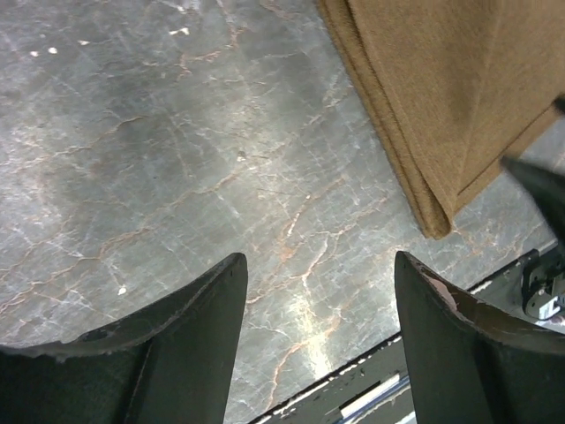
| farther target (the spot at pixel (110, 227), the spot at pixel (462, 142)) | the spot at pixel (462, 142) |
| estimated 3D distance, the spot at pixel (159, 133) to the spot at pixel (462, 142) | 21.9 centimetres |
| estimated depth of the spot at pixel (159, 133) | 21.7 centimetres |
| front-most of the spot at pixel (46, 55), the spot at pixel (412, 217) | the spot at pixel (46, 55) |
